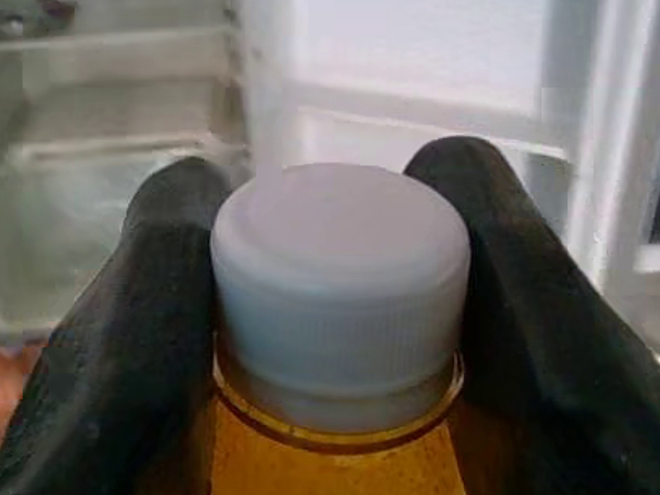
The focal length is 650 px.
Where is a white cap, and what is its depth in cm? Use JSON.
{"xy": [341, 262], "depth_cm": 6.6}
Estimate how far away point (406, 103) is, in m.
0.635
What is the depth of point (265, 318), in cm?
6.6
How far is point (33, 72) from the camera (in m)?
1.092
